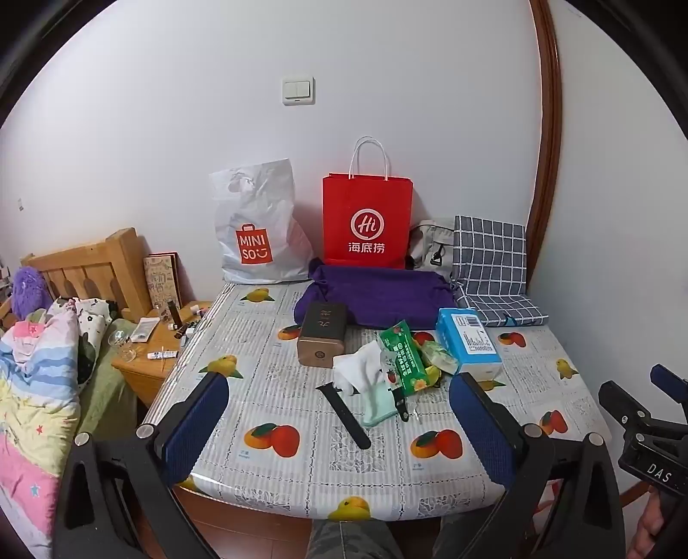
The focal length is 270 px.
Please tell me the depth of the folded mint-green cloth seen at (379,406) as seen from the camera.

38.2 centimeters

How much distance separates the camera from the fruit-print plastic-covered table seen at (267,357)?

48.5 centimeters

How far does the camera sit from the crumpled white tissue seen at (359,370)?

38.8 centimeters

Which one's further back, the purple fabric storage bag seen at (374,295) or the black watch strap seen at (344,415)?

the purple fabric storage bag

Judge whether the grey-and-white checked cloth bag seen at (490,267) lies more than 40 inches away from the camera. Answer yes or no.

no

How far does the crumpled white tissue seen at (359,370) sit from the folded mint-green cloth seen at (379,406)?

6.7 centimeters

